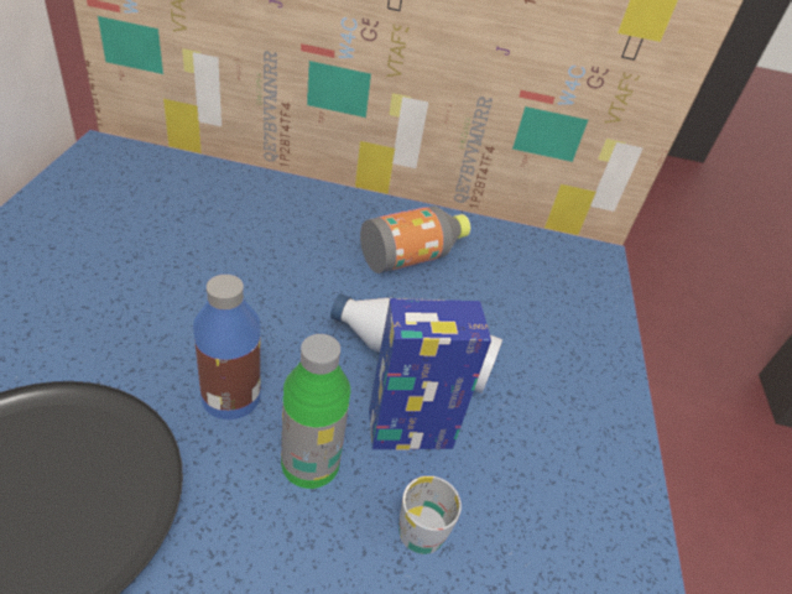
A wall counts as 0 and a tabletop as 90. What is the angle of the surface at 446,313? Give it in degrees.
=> 90 degrees.
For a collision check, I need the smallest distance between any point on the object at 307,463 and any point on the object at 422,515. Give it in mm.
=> 68 millimetres.
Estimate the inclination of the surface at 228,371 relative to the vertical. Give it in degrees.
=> 0 degrees.
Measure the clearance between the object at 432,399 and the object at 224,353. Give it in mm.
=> 110 millimetres.
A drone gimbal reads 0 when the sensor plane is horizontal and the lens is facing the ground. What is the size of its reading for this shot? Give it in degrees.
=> 48 degrees.
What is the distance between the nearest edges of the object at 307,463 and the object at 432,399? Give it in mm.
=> 33 millimetres.
